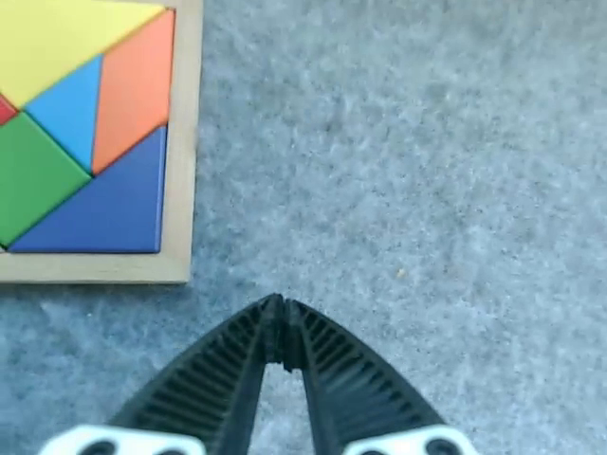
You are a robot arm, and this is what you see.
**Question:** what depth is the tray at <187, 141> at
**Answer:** about 160mm

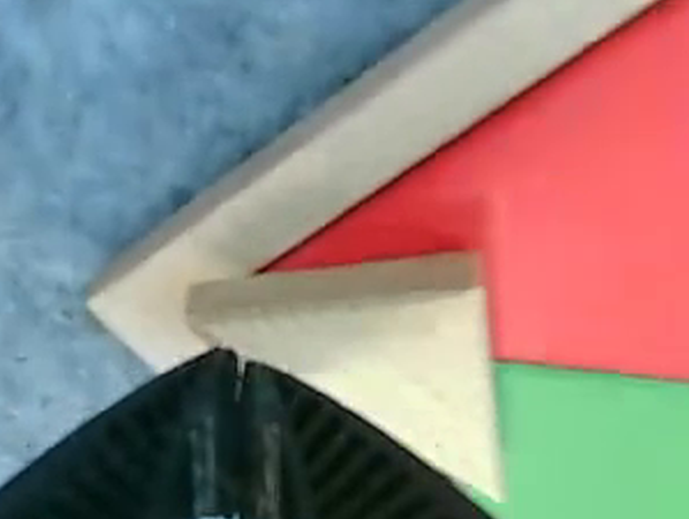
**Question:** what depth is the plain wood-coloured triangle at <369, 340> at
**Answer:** about 123mm

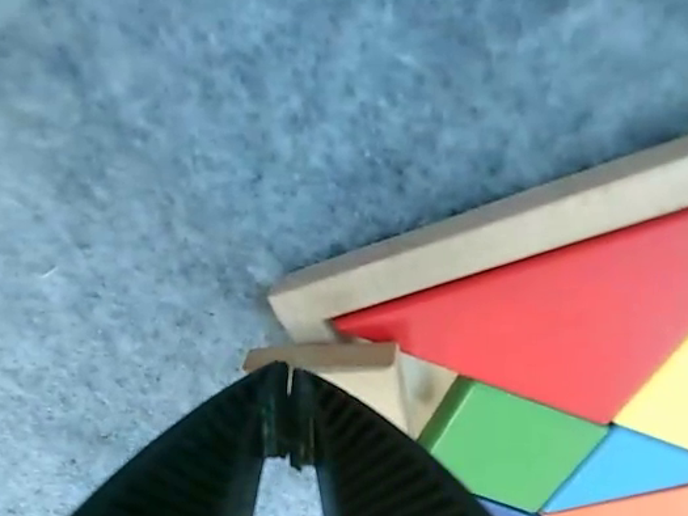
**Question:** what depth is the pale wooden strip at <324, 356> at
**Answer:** about 130mm

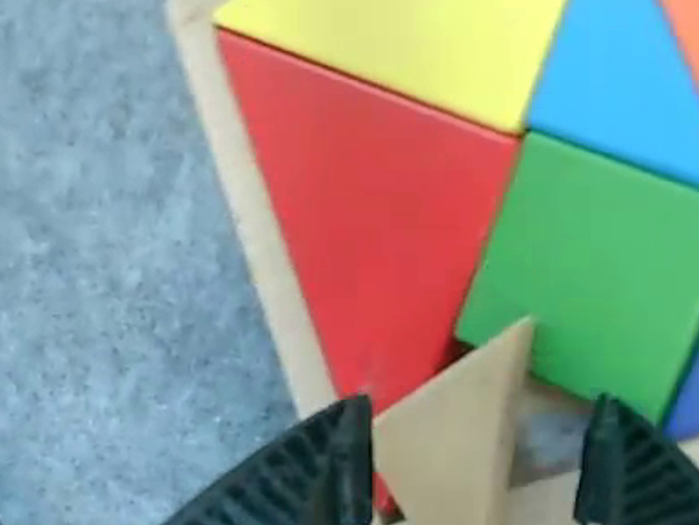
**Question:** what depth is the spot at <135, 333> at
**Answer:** about 188mm

